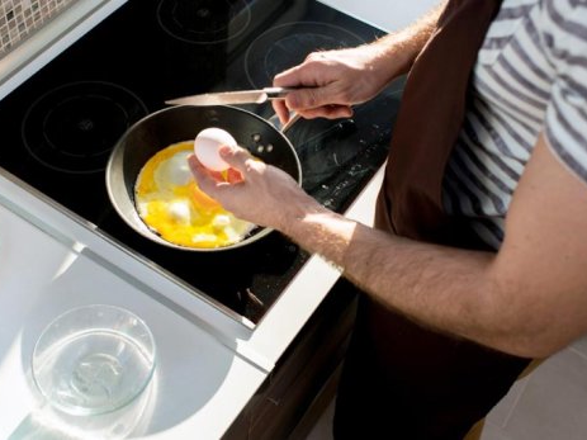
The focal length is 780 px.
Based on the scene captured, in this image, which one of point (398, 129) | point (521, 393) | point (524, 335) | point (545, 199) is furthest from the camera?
point (521, 393)

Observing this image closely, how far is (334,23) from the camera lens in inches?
55.7

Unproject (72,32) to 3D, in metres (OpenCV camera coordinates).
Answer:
(-0.38, -0.32, 1.32)

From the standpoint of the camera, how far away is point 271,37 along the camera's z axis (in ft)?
4.52

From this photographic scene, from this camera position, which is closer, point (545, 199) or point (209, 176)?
point (545, 199)

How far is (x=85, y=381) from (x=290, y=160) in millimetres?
434

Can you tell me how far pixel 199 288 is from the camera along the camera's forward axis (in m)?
1.03

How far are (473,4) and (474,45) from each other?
0.14 ft

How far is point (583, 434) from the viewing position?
1.83 meters

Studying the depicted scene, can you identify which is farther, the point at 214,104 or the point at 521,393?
the point at 521,393

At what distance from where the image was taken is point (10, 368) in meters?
0.94

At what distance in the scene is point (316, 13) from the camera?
4.68 feet

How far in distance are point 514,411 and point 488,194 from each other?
42.6 inches

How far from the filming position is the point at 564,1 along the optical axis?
2.16 feet

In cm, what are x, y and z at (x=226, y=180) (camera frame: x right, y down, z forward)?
(-10, -6, 112)

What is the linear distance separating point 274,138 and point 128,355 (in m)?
0.40

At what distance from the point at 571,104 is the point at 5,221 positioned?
76 centimetres

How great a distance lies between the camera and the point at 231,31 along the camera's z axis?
138 cm

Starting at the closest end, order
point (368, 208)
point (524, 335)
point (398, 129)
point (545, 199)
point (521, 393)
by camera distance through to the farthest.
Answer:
point (545, 199) → point (524, 335) → point (398, 129) → point (368, 208) → point (521, 393)

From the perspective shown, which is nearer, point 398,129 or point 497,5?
point 497,5

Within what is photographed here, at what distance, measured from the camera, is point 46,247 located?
1.05m

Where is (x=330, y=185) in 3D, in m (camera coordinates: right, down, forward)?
(0.05, -0.05, 1.16)

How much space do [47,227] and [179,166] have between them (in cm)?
21
